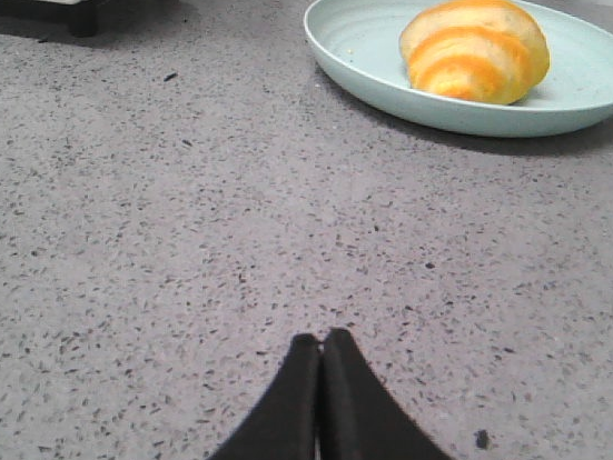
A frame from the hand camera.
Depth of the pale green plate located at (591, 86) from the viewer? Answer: around 33.1 centimeters
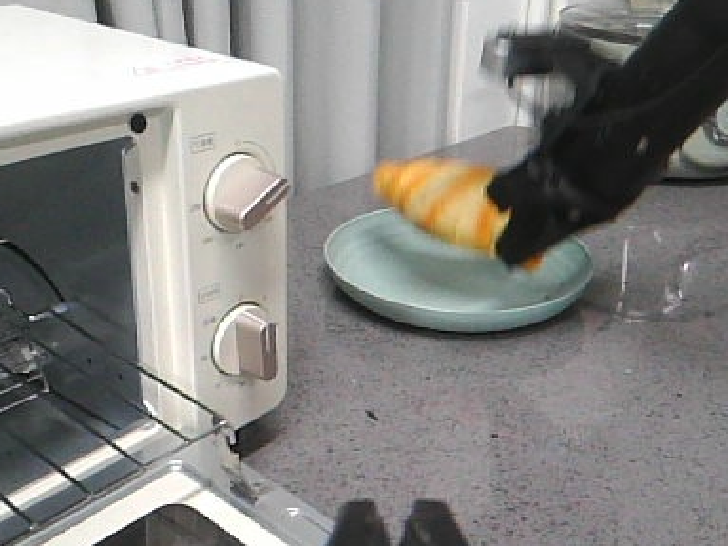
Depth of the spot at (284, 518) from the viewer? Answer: around 39.2 centimeters
